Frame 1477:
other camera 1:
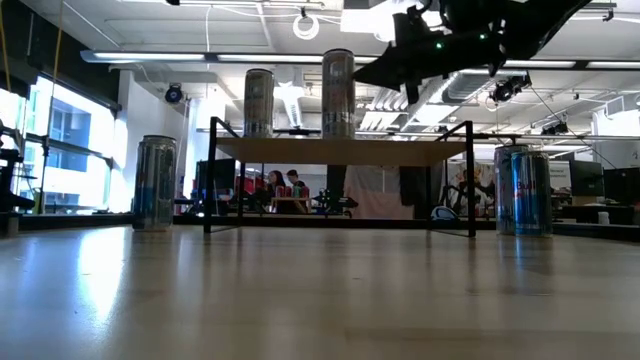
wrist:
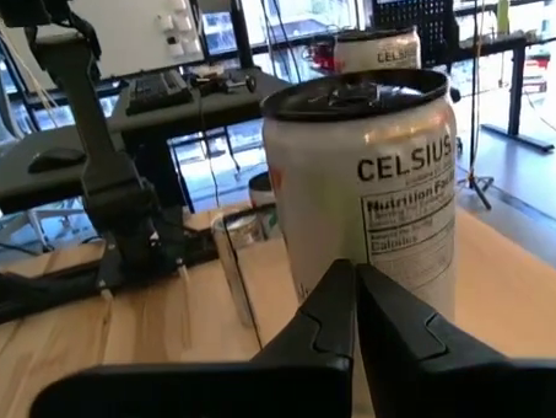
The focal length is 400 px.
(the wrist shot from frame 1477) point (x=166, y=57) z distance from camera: 3.011 m.
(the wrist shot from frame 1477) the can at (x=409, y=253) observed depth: 0.110 m.
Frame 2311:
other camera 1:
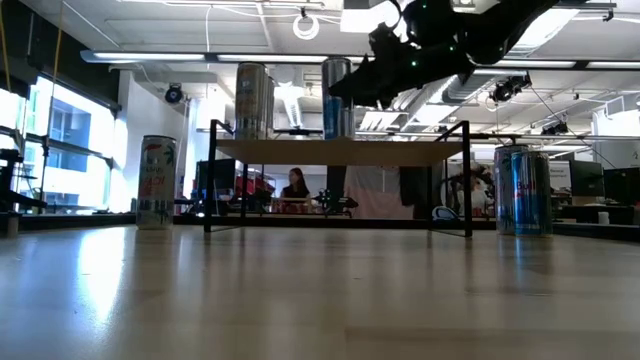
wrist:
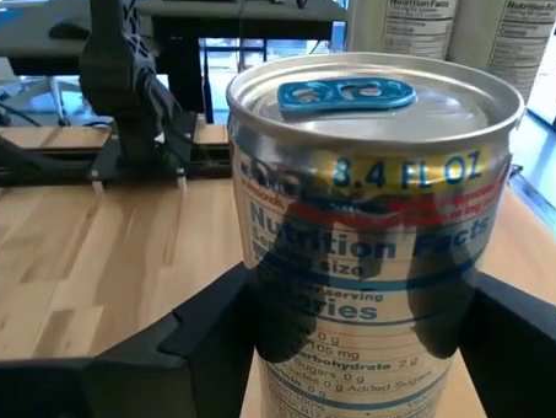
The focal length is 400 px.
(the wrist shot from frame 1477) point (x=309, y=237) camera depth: 0.113 m.
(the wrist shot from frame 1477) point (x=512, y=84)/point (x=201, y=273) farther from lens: Point (x=512, y=84).
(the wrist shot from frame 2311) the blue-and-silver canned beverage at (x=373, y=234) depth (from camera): 0.060 m.
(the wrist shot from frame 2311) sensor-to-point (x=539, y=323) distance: 0.065 m.
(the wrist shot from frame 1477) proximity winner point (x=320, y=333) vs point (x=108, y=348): Point (x=320, y=333).
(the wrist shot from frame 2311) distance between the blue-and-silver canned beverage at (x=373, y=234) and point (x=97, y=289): 0.410 m.
